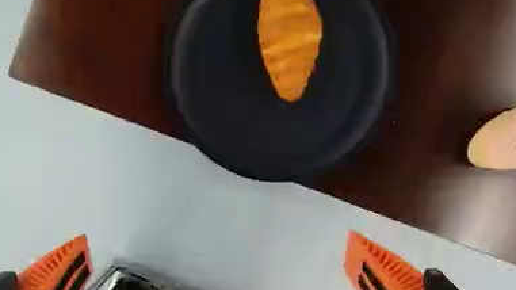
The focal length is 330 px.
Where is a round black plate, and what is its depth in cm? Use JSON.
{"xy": [217, 76], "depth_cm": 36.7}
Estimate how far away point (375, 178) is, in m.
0.379
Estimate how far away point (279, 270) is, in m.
1.113
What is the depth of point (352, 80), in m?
0.364
